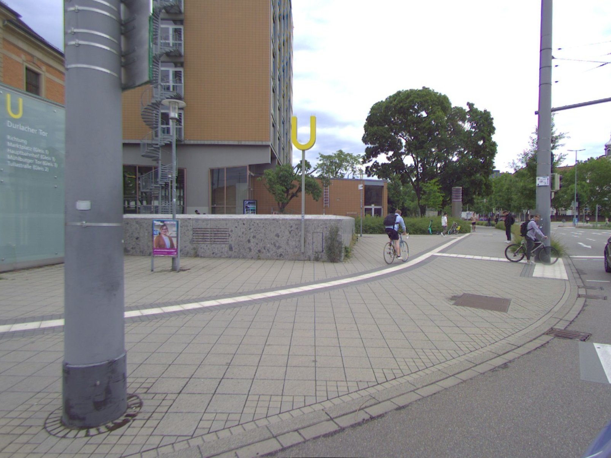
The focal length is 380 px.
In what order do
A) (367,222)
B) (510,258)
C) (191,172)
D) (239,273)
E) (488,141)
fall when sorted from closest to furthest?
(239,273)
(510,258)
(367,222)
(191,172)
(488,141)

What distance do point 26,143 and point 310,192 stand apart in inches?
954

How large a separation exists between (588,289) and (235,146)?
30123mm

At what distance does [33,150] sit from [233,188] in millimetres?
28512

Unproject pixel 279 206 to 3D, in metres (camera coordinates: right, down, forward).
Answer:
(-2.29, -1.96, 34.16)

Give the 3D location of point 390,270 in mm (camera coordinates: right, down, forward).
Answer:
(2333, 1089, 10262)

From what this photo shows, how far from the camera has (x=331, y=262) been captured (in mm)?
11612

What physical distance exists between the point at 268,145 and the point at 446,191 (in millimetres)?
27556

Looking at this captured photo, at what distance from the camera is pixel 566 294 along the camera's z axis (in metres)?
7.80

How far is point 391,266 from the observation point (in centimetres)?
1090

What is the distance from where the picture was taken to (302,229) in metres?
11.9

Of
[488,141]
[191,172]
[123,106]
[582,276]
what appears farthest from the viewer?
[488,141]

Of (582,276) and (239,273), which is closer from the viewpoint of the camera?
(239,273)

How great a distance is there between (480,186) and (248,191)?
1222 inches

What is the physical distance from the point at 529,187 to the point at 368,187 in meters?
24.8

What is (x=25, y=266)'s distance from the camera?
970 centimetres

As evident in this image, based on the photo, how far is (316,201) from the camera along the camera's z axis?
38.4 m

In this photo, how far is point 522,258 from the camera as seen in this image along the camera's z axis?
13.4 m

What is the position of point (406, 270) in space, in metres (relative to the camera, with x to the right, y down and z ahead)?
(2.79, 1.09, 10.37)

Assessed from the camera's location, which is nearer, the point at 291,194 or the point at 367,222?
the point at 367,222

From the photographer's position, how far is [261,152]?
3433 cm

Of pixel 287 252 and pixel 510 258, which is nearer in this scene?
pixel 287 252

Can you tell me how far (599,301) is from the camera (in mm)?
7102
